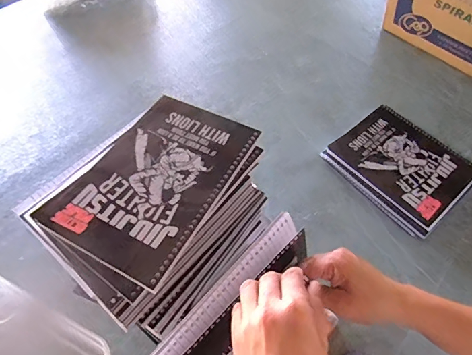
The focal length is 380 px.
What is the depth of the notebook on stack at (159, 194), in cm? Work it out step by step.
Opposite edges: (197, 106), (90, 255)
True size ≈ 19.6 cm
Apparent size = √((197 − 90)² + (255 − 106)²) = 183 px
Distance = focal length × true size ÷ apparent size = 380 × 19.6 ÷ 183 = 40.7 cm
